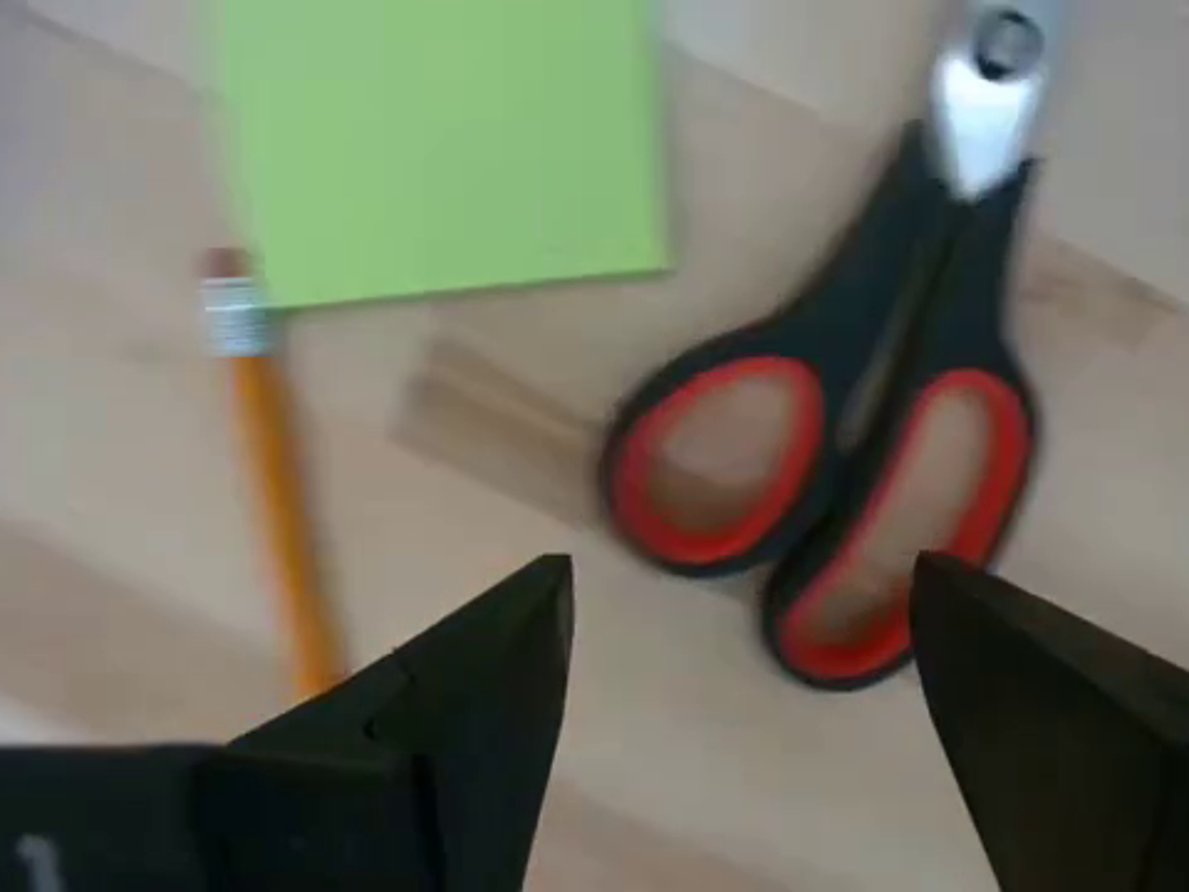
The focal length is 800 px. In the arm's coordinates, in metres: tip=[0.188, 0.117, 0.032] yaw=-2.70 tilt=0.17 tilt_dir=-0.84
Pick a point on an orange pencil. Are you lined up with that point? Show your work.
Orange pencil: pixel (276, 496)
Spot straight below the gripper: (737, 495)
Offset right in the picture ≈ -0.090 m
Offset up in the picture ≈ 0.001 m
Picture right, in the arm's axes = (cos(yaw), sin(yaw)) = (cos(-2.70), sin(-2.70)) = (-0.904, -0.427)
Picture up, in the arm's axes = (-sin(yaw), cos(yaw)) = (0.427, -0.904)
Move = offset right × picture right + offset up × picture up = -0.090 × (-0.904, -0.427) + 0.001 × (0.427, -0.904) = (0.082, 0.038) m
New position = tip + move = (0.188, 0.117) + (0.082, 0.038) = (0.270, 0.155) m
Length of the move = √(0.082² + 0.038²) = 0.090 m
Lined up (within 0.02 m)? 0.090 ≥ 0.02, so no
